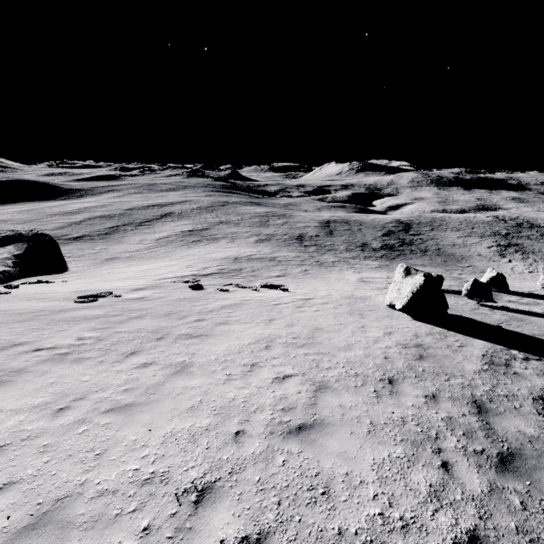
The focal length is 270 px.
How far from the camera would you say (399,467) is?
519 cm

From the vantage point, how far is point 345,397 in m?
7.15

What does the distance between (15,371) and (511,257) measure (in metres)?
60.3

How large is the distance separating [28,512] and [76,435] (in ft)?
5.12

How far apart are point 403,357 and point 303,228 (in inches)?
2036

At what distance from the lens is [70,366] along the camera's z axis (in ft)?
26.5

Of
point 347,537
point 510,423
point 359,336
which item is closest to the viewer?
point 347,537

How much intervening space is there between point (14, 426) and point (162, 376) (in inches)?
121

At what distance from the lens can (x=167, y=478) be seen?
15.1 feet

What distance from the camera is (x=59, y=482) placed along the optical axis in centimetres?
443

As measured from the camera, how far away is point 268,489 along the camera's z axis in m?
4.56

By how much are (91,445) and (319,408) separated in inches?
191

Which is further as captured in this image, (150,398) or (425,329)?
(425,329)

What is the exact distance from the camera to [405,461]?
5.34m

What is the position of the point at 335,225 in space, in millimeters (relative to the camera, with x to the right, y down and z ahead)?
(14602, -10682, 62719)

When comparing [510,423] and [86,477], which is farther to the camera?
[510,423]

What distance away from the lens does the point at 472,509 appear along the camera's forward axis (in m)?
4.48

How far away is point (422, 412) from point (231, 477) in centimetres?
489

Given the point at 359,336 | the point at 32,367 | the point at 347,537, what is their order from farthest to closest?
1. the point at 359,336
2. the point at 32,367
3. the point at 347,537

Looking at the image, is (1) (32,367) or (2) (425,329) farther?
(2) (425,329)

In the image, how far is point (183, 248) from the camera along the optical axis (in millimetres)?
45469

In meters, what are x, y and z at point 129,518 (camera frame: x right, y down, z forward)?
(-2.08, 3.59, 3.97)

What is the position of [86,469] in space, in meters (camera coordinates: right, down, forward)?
(-3.20, 3.41, 4.69)
